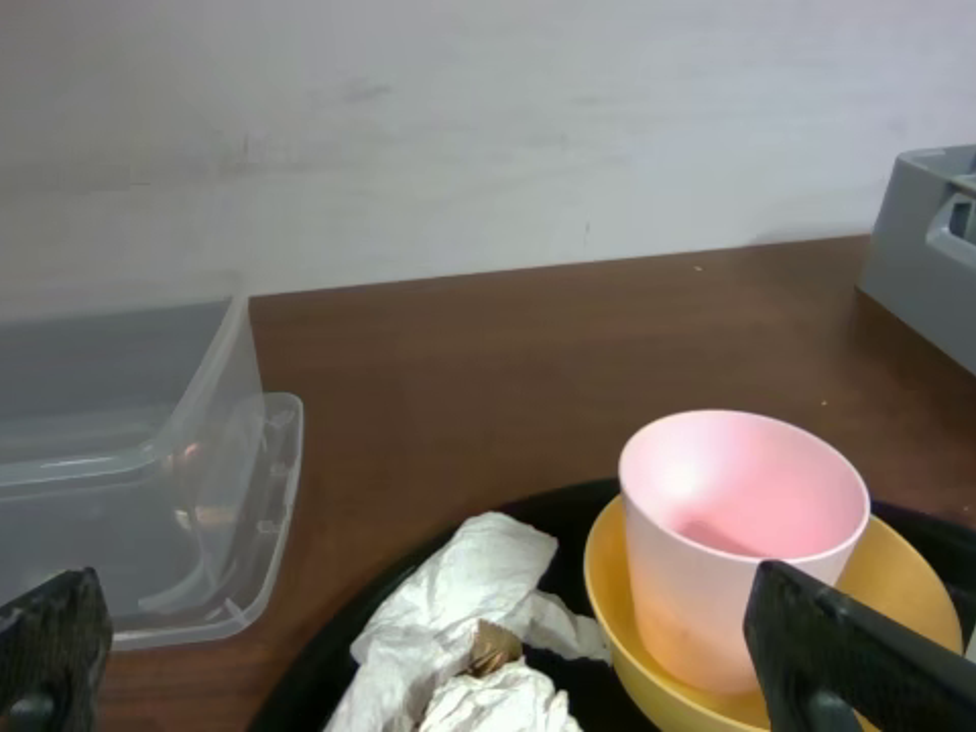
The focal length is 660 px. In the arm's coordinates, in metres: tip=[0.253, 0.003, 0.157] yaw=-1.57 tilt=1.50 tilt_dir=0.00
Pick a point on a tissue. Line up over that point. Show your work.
Tissue: at (472, 619)
Where the gripper would land: below the picture
Error right in the picture ≈ 0.003 m
Error up in the picture ≈ 0.114 m
Picture right, in the arm's axes = (cos(yaw), sin(yaw)) = (cos(-1.57), sin(-1.57)) = (0.001, -1.000)
Picture up, in the arm's axes = (-sin(yaw), cos(yaw)) = (1.000, 0.001)
Move = error right * picture right + error up * picture up = 0.003 * (0.001, -1.000) + 0.114 * (1.000, 0.001) = (0.114, -0.003) m
New position = tip + move = (0.253, 0.003) + (0.114, -0.003) = (0.367, 0.000) m
Distance to move = sqrt(0.114^2 + (-0.003)^2) = 0.114 m
Already lined up (within 0.02 m)? 0.114 >= 0.02, so no
